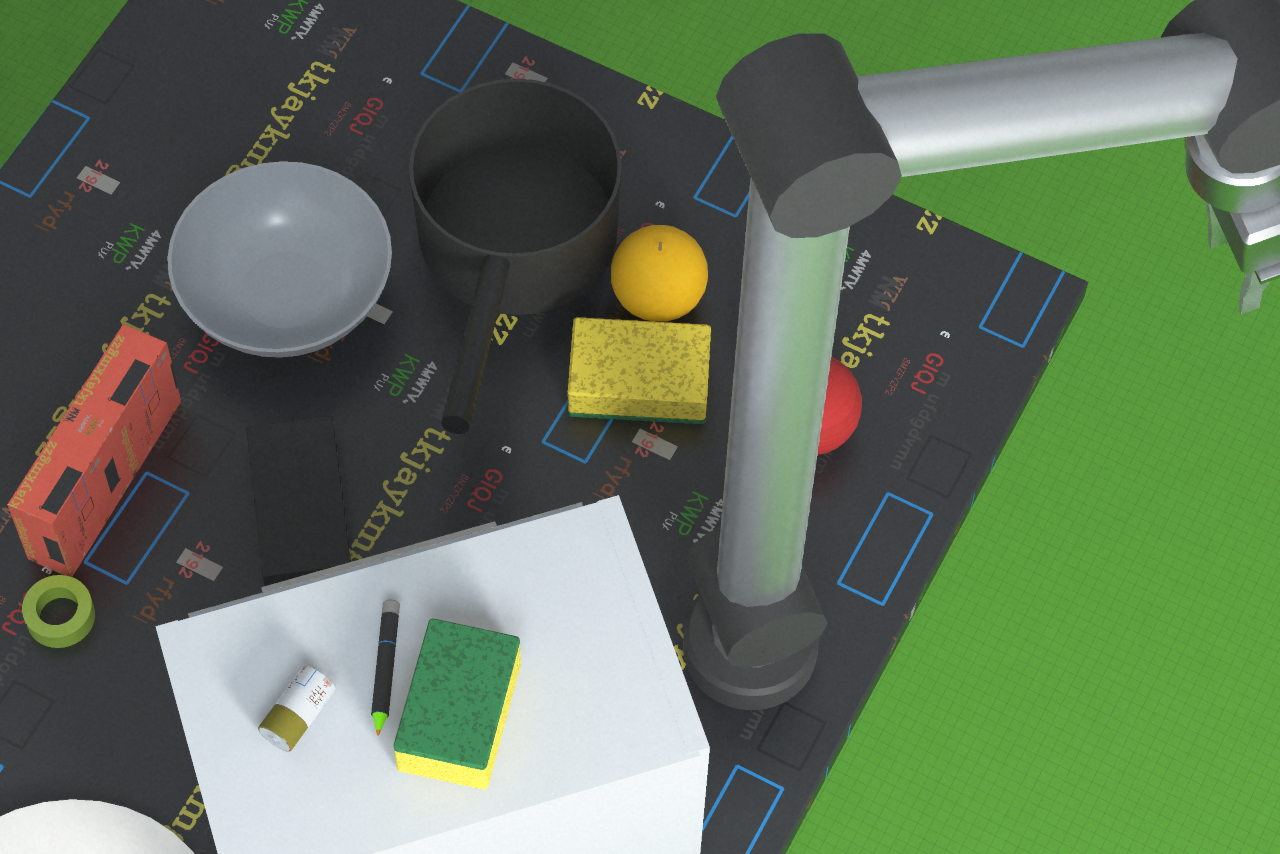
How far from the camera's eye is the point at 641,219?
2.510 m

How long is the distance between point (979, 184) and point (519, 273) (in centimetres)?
136.6

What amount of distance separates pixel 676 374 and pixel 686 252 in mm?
100

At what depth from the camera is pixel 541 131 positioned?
2.515 metres

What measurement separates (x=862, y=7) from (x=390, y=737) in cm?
202.8

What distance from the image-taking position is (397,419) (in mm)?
2417

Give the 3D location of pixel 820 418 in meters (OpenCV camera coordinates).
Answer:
(0.118, -0.006, 1.974)

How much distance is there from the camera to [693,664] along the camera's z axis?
2285mm

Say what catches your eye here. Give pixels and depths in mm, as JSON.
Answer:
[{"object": "bowl", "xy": [280, 258], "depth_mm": 2482}, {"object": "marker", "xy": [385, 663], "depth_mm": 1953}]

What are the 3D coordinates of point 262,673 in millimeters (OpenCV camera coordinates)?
(-245, 160, 1961)

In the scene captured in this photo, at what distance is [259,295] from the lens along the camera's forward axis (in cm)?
246.5

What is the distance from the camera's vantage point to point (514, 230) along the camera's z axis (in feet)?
8.195

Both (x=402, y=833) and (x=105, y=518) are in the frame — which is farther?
(x=105, y=518)

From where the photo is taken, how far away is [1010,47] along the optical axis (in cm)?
375.7

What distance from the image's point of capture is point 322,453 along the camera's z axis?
237.2 cm

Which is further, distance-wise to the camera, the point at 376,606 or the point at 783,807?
the point at 783,807

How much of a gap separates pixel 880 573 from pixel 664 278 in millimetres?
291

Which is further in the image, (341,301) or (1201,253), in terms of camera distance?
(1201,253)
